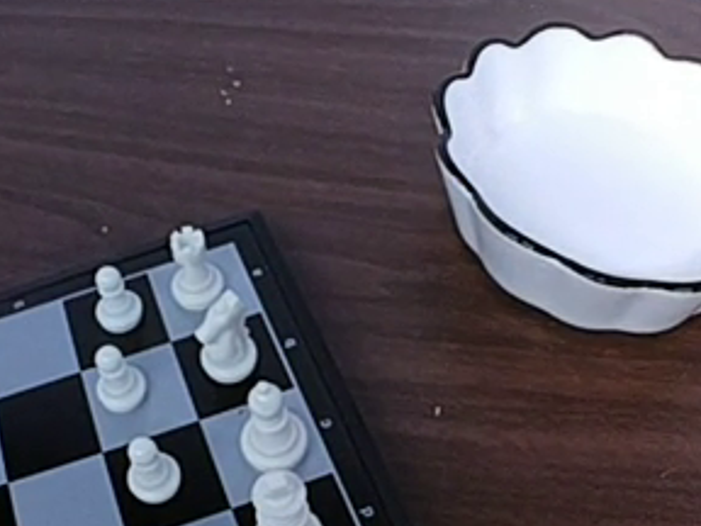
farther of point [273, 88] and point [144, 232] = point [273, 88]
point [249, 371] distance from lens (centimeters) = 25.9
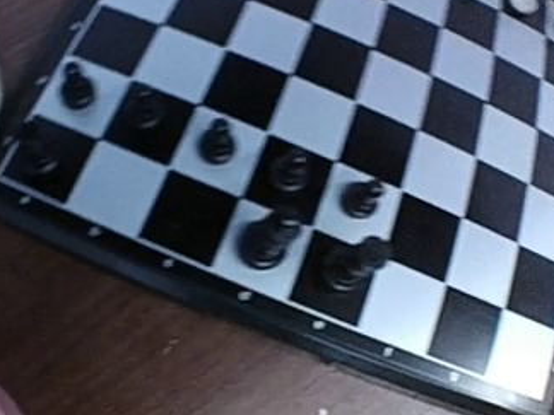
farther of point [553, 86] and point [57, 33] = point [553, 86]
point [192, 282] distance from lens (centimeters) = 21.8
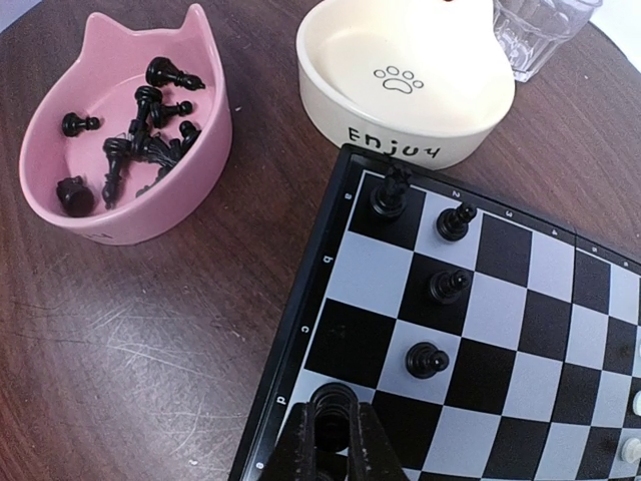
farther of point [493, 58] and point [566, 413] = point [493, 58]
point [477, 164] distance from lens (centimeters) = 18.7
